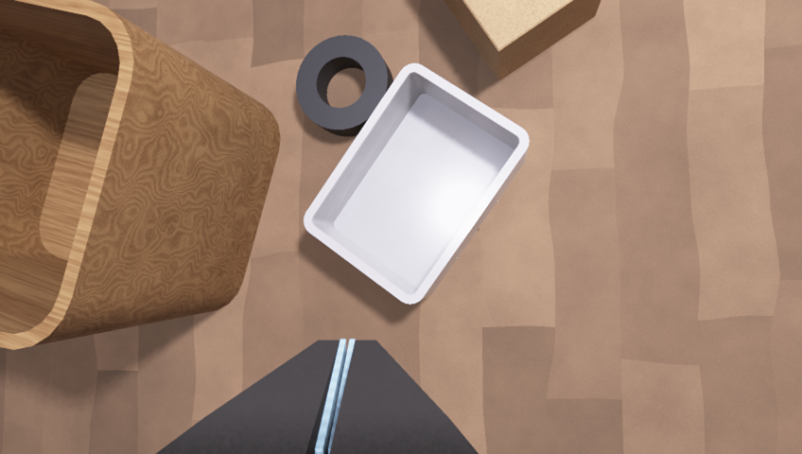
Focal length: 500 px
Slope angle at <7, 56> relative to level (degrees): 90
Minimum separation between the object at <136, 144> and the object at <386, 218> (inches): 1.9
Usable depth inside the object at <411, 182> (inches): 1.5
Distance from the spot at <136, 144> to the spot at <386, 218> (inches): 5.8
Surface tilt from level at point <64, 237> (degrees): 0
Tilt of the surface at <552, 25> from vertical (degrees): 0
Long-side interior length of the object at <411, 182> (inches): 4.0
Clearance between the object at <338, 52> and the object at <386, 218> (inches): 0.3
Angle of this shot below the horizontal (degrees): 78
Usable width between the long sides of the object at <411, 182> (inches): 2.8
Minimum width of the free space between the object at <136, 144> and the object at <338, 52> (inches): 0.9
